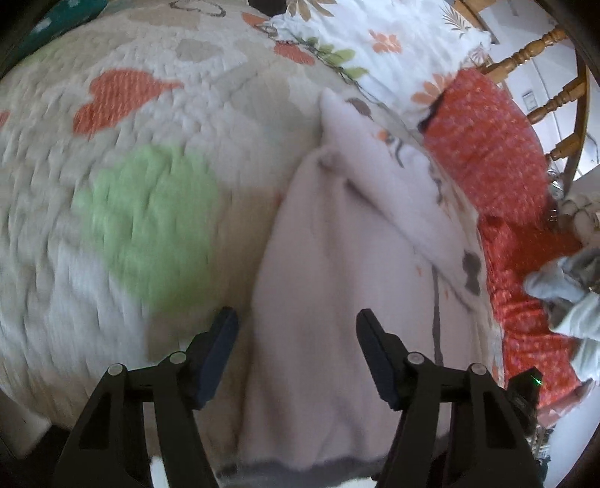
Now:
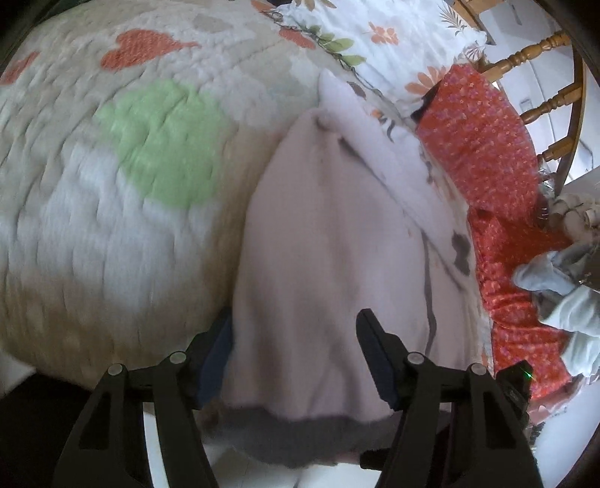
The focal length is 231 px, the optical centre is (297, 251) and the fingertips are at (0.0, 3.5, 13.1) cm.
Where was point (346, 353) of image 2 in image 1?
[351, 411]
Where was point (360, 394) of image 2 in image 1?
[365, 441]
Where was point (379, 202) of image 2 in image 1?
[387, 248]
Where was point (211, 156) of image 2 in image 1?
[204, 242]
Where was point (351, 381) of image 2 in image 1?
[356, 431]
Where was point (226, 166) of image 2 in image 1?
[222, 249]
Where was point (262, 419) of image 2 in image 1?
[275, 470]
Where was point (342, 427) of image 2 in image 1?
[349, 467]
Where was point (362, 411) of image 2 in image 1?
[367, 453]
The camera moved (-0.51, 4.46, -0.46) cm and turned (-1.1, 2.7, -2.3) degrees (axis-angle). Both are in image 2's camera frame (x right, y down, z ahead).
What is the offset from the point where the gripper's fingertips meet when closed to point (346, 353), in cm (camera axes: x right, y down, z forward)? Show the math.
Match in image 1: (351, 411)
Lens distortion: too large to triangulate
Estimated depth ~ 14.2 cm
Right of the camera ~ 3.3 cm
Down from the camera ~ 6.9 cm
From the fingertips = (right, down, depth) - fingertips = (3.3, 6.9, 14.2) - (0.0, 3.5, 13.1) = (3.3, 3.4, 1.1) cm
Between the fingers? no
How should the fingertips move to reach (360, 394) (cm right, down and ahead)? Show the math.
Match in image 1: (365, 441)
Lens distortion: too large to triangulate
Estimated depth ~ 14.3 cm
Right of the camera ~ 4.7 cm
Down from the camera ~ 10.6 cm
From the fingertips = (right, down, depth) - fingertips = (4.7, 10.6, 14.3) - (0.0, 3.5, 13.1) = (4.7, 7.1, 1.2) cm
Between the fingers? no
